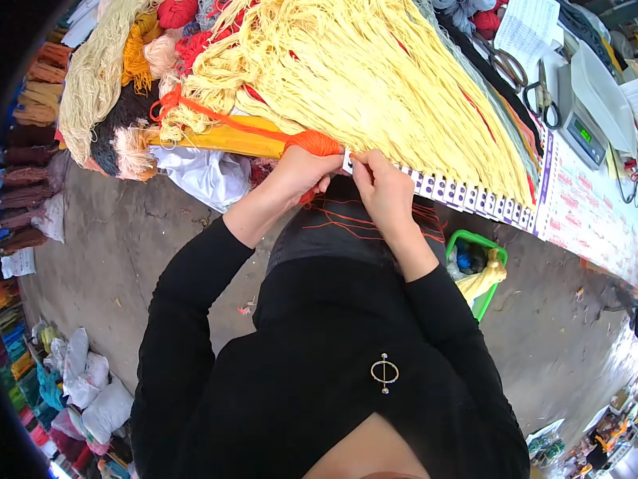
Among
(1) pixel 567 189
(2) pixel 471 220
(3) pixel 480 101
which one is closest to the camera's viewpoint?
(3) pixel 480 101

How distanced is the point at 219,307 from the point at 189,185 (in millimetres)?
618

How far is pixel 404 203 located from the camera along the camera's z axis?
1.018 ft

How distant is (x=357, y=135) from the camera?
324 millimetres

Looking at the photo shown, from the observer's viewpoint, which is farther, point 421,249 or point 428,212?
point 428,212

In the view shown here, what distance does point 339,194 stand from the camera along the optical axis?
1.583ft

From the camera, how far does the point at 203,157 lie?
2.049 feet

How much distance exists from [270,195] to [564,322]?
211.2 centimetres

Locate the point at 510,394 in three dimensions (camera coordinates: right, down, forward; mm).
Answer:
(1427, 1209, 1151)

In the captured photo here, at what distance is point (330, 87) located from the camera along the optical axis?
12.01 inches

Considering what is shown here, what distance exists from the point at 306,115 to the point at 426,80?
7.25 inches

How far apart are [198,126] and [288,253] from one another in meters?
0.290

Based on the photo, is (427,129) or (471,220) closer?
(427,129)

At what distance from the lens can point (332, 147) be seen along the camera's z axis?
0.315 m

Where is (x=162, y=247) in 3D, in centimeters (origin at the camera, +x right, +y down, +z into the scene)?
(-84.4, 3.2, 111.3)

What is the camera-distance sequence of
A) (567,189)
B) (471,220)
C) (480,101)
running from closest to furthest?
(480,101), (567,189), (471,220)

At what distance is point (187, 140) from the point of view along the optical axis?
0.373 metres

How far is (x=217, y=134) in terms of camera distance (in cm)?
37.1

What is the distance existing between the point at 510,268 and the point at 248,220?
4.268 ft

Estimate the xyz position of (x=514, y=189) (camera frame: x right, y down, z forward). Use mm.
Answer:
(329, -92, 312)

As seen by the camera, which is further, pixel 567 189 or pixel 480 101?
pixel 567 189

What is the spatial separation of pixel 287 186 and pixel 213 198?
0.743 meters

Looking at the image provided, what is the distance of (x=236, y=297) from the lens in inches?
44.36
